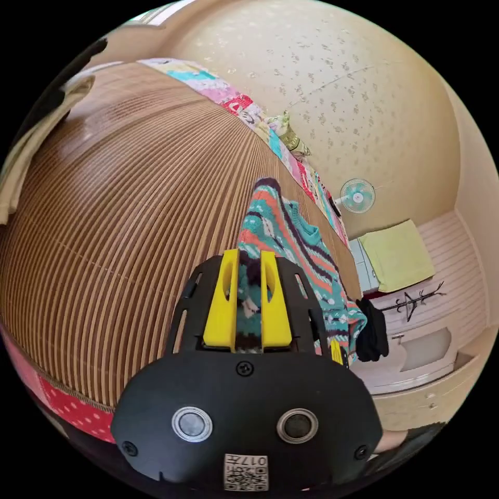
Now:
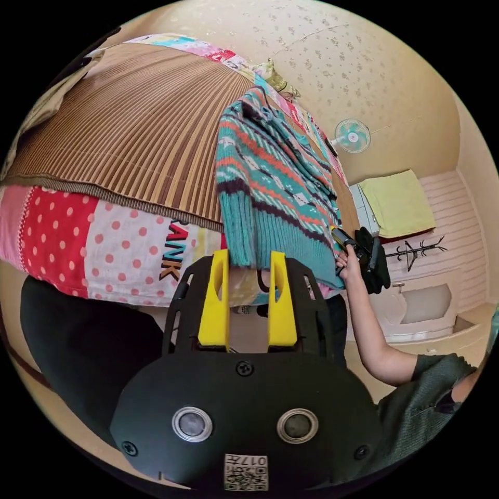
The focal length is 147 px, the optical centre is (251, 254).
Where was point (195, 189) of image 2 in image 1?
hidden
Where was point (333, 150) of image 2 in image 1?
[337, 211]
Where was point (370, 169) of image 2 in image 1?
[371, 224]
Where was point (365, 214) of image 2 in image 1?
[364, 270]
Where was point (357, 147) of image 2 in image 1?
[361, 207]
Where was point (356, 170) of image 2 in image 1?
[358, 226]
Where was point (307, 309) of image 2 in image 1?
on the gripper
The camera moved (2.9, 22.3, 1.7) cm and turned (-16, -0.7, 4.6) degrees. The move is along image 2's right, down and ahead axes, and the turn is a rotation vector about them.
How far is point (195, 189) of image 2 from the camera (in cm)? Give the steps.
Same point in image 1: hidden, so can't triangulate
Depth ≈ 20.3 cm
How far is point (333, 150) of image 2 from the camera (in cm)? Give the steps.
Same point in image 1: (337, 211)
Lens distortion: too large to triangulate
Depth ≈ 136.7 cm
